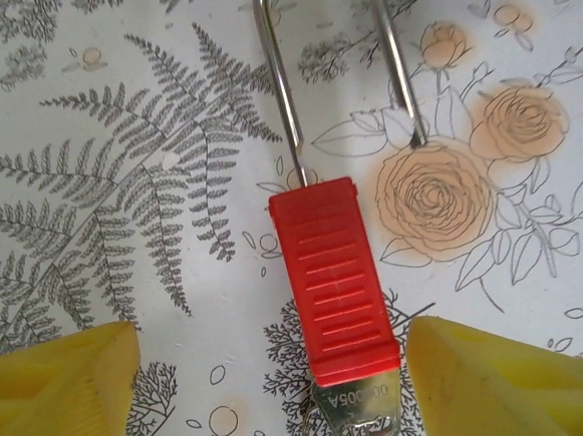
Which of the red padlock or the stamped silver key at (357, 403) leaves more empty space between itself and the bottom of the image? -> The red padlock.
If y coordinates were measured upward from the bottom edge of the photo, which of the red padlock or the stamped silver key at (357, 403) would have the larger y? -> The red padlock.
